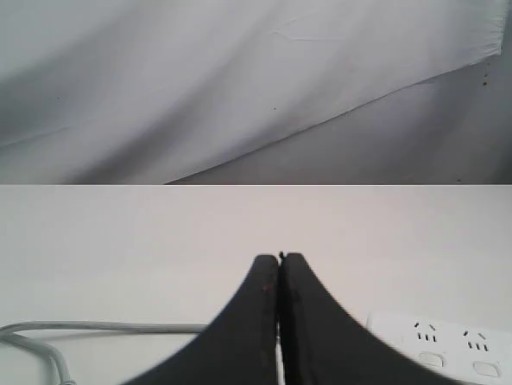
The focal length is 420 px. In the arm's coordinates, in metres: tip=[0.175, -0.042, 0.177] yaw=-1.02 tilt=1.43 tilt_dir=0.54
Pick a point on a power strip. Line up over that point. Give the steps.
Power strip: pixel (466, 356)
Where the gripper would land: below the picture
Offset right in the picture ≈ 0.173 m
Offset up in the picture ≈ 0.153 m
Picture right, in the arm's axes = (cos(yaw), sin(yaw)) = (cos(-1.02), sin(-1.02)) = (0.523, -0.852)
Picture up, in the arm's axes = (-sin(yaw), cos(yaw)) = (0.852, 0.523)
Move = offset right · picture right + offset up · picture up = 0.173 · (0.523, -0.852) + 0.153 · (0.852, 0.523) = (0.221, -0.067) m
New position = tip + move = (0.175, -0.042) + (0.221, -0.067) = (0.396, -0.109) m
Distance to move = √(0.221² + (-0.067)²) = 0.231 m
Lined up before moving (within 0.02 m)? 0.231 ≥ 0.02, so no
